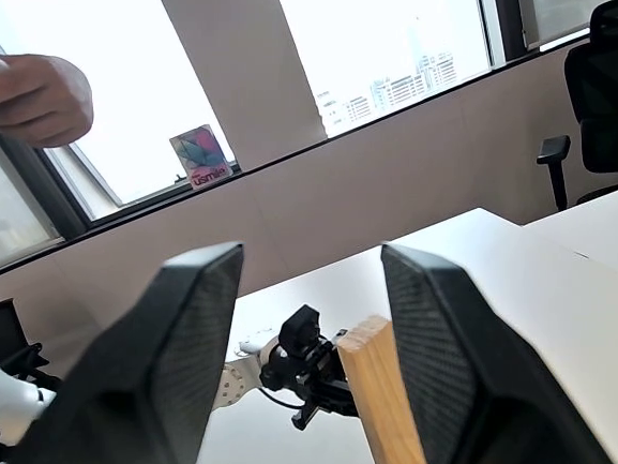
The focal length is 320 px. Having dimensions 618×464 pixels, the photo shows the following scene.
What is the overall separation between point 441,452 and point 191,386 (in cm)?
5.5

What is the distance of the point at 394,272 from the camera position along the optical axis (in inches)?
3.74

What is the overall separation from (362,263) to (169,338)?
30.30 inches

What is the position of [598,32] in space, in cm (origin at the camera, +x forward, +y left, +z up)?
(130.6, -115.2, 79.4)

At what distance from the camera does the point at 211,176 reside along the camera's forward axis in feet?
5.87

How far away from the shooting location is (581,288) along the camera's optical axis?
49.3cm

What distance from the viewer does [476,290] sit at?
72mm

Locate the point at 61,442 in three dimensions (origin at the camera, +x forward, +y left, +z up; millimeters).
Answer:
(44, 35, -29)

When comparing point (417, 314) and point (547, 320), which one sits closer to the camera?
point (417, 314)

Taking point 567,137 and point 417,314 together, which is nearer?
point 417,314

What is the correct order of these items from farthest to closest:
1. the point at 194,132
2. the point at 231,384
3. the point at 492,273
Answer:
the point at 194,132 → the point at 492,273 → the point at 231,384

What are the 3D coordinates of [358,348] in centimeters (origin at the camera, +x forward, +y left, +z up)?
(19.3, -2.9, -7.0)

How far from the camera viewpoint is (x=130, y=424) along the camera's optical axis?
5.4cm

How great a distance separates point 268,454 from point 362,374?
324mm

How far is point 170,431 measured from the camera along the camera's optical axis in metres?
0.06

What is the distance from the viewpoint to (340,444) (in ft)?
1.32

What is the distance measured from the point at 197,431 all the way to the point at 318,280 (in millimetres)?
750

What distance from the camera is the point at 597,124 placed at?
1339 millimetres

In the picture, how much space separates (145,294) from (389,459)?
0.20m

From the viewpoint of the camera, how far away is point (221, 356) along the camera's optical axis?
0.09 meters

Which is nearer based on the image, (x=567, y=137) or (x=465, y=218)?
(x=465, y=218)

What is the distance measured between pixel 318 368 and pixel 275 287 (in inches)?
22.15

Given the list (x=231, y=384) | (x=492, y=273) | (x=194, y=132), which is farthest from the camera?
(x=194, y=132)
